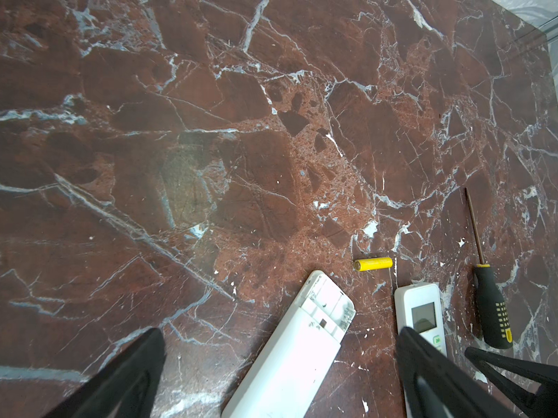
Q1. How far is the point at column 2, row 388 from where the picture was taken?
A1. 12.9 centimeters from the camera.

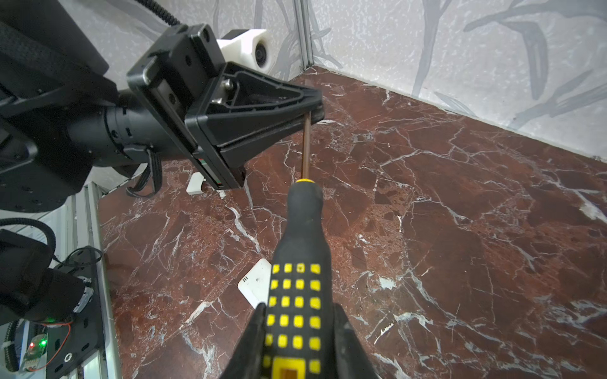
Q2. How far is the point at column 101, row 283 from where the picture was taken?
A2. 36.9 centimeters from the camera.

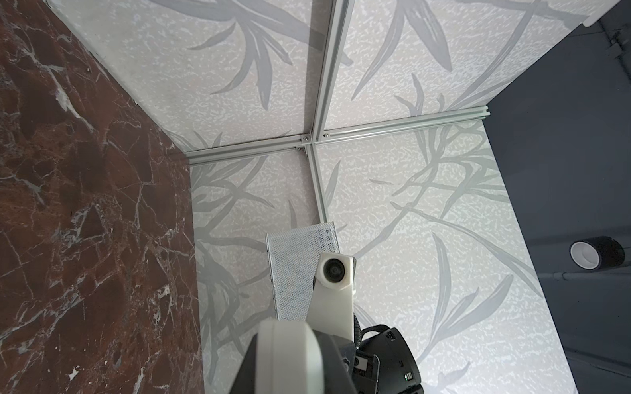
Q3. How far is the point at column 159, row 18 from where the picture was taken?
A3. 38.8 centimeters from the camera.

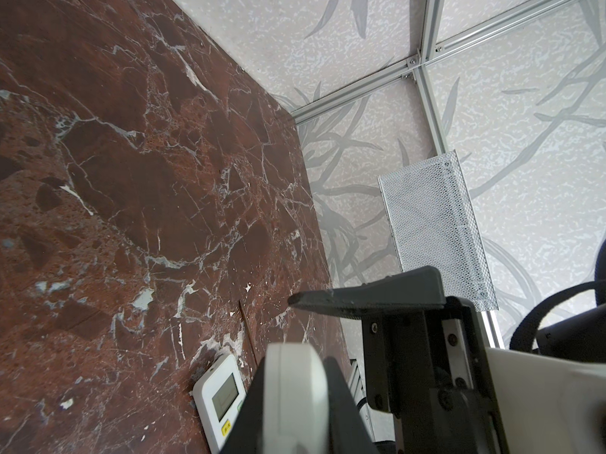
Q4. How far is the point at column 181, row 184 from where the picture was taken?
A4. 29.5 centimeters from the camera.

